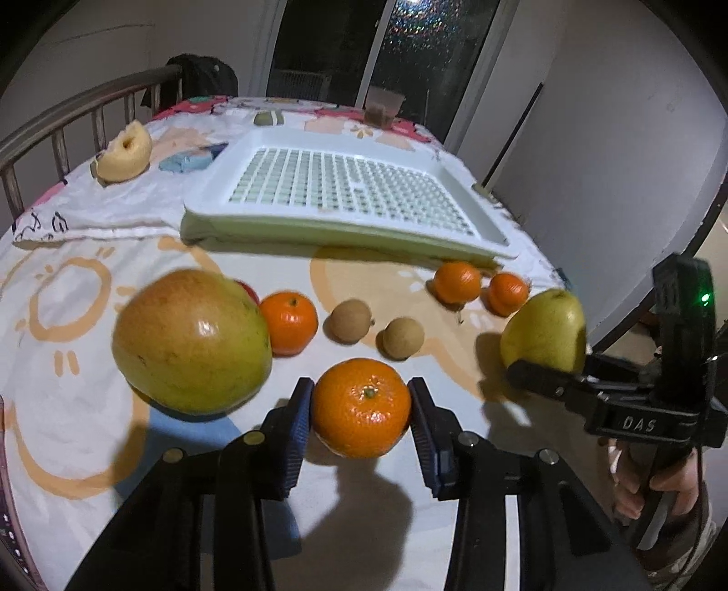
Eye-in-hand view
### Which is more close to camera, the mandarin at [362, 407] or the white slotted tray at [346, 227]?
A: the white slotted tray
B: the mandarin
B

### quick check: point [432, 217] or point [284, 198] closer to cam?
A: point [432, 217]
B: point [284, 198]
B

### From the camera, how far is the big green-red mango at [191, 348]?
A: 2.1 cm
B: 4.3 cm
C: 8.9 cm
C

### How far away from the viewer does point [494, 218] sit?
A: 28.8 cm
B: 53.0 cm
A

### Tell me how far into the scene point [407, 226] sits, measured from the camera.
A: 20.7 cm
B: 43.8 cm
A

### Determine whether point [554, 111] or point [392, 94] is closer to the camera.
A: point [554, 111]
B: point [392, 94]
B

